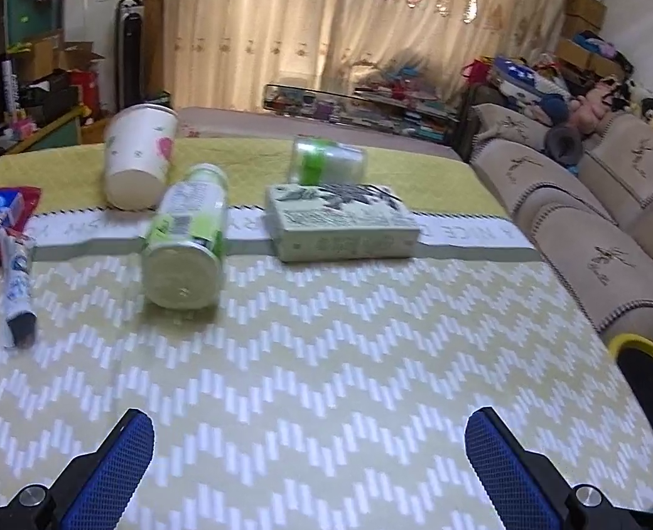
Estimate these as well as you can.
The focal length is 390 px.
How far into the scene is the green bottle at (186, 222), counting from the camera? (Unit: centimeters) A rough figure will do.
about 22cm
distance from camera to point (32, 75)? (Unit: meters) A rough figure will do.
about 1.31m
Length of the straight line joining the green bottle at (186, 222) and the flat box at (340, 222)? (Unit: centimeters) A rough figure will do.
about 12cm
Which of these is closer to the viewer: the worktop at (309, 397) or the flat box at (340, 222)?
the worktop
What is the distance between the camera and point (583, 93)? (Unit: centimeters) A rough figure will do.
about 193cm
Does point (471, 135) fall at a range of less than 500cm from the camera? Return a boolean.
true
